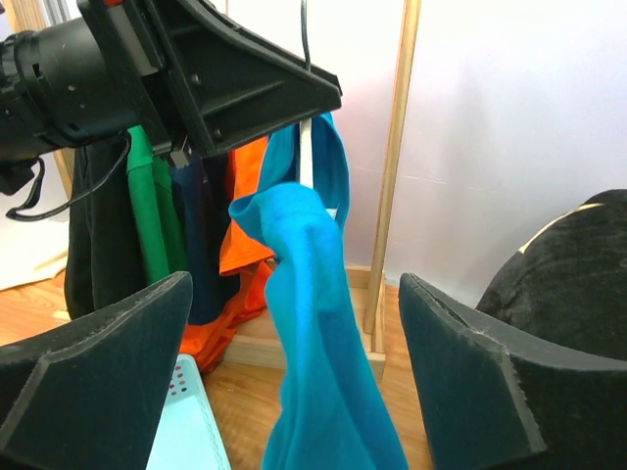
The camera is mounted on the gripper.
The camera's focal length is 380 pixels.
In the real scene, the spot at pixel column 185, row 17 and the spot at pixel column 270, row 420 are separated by 53.0 centimeters, point to point.
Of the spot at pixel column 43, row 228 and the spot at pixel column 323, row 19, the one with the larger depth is the spot at pixel column 43, row 228.
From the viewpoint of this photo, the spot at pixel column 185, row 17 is 17.6 centimeters away.
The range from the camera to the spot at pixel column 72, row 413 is 7.6 centimeters.
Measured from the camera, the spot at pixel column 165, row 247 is 41.5 centimeters away.
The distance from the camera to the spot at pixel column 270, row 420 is 55.2 centimeters.
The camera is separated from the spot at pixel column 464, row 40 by 58.2 centimeters.
